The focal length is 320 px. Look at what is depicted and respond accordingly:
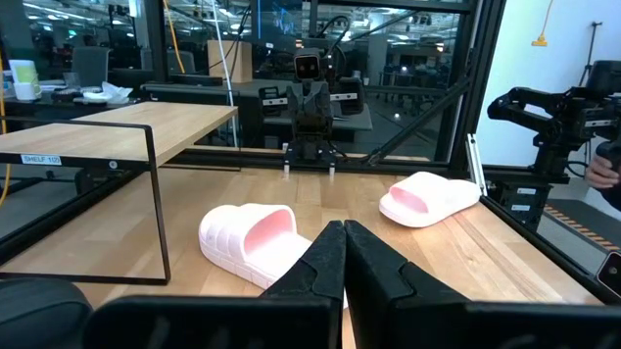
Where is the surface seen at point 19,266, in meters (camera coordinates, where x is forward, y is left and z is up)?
(0.372, 0.343, -0.108)

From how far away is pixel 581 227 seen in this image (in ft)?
7.564

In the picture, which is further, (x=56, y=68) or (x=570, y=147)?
(x=56, y=68)

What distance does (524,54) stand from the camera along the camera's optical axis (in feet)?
8.475

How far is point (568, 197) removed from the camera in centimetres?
285.6

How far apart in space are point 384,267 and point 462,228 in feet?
1.671

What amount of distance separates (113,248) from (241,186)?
26.5cm

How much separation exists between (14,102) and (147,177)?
186.4 centimetres

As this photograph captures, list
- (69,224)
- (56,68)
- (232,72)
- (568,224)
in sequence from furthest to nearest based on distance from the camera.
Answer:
(56,68) > (568,224) > (232,72) > (69,224)

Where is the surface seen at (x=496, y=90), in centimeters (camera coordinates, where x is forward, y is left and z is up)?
(269.1, -159.3, 71.8)

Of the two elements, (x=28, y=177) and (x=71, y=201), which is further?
(x=28, y=177)

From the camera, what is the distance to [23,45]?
9.549 ft

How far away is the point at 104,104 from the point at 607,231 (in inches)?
137.92

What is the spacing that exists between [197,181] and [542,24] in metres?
3.052

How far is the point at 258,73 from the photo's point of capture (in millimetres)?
1446

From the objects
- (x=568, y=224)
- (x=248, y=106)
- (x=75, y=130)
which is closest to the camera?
(x=75, y=130)

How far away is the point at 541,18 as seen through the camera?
249.9 centimetres

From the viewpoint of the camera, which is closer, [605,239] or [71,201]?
[71,201]

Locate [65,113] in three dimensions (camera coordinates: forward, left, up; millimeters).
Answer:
(1911, 1477, 368)

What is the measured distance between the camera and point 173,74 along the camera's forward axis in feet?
3.792

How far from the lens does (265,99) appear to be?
1.950ft

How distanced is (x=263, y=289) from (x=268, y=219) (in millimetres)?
87

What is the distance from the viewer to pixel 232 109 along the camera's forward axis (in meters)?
0.643
